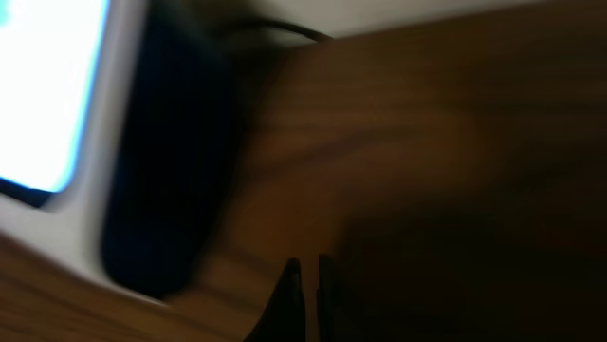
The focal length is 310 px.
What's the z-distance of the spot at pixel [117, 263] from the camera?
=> 10.3 cm
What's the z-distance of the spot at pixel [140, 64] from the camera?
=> 10.2 cm
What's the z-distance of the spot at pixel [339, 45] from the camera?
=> 16.9 cm
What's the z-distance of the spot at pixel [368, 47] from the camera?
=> 16.1 cm
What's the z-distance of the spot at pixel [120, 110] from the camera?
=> 9.9 cm
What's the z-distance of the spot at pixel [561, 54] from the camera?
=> 12.4 cm
